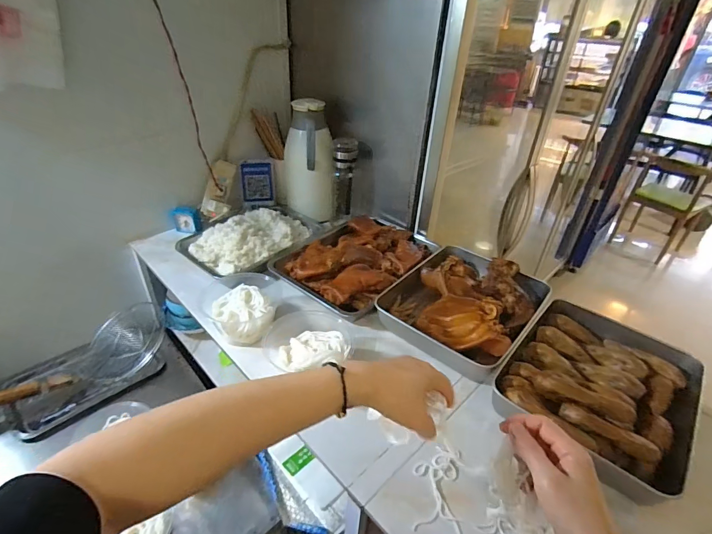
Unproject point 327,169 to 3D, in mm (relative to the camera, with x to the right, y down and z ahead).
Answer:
(-71, -243, 951)

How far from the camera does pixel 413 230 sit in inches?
37.18

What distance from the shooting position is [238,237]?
0.83 meters

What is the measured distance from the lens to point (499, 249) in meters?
1.39

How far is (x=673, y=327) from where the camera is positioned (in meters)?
2.21

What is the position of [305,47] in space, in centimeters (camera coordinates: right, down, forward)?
(-13.1, -57.2, 100.0)

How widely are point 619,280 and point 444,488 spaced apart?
232.5cm

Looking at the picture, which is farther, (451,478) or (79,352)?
(79,352)

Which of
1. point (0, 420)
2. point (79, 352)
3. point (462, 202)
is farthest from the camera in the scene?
point (462, 202)

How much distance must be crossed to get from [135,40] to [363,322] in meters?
0.76

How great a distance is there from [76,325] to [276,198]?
1.997 feet

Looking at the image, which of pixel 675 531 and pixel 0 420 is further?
pixel 0 420

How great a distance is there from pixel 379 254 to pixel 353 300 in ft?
0.44

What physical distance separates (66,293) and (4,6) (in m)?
0.65

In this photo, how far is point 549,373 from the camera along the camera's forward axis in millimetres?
570

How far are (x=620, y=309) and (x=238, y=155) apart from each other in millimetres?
2397

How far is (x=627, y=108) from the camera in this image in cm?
182.9

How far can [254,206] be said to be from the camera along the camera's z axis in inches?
41.02

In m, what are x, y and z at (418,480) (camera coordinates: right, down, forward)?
(0.082, 0.279, 0.502)

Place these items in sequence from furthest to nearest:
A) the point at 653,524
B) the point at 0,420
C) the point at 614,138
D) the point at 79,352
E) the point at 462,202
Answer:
the point at 614,138 > the point at 462,202 > the point at 79,352 > the point at 0,420 > the point at 653,524

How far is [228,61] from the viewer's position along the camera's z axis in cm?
88.4

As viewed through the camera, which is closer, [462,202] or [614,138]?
[462,202]

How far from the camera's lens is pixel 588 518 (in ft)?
1.00
